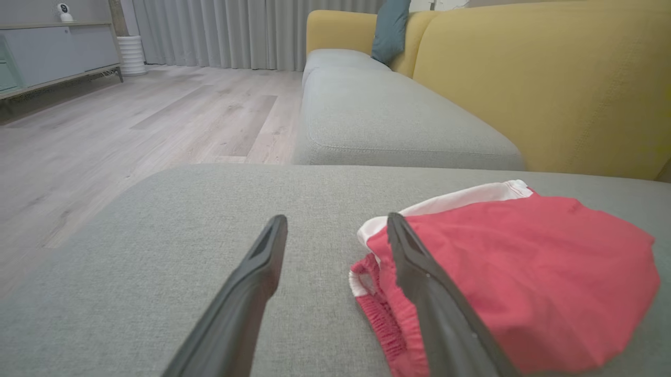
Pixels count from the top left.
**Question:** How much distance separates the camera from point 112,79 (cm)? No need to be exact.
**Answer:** 241

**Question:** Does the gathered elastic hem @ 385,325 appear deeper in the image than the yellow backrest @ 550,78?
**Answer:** Nope

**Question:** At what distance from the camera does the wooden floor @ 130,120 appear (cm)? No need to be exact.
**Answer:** 153

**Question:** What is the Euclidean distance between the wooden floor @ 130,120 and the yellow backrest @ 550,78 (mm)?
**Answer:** 2022

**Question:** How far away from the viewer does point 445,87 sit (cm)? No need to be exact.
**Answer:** 109

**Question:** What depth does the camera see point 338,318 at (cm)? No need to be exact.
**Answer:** 19

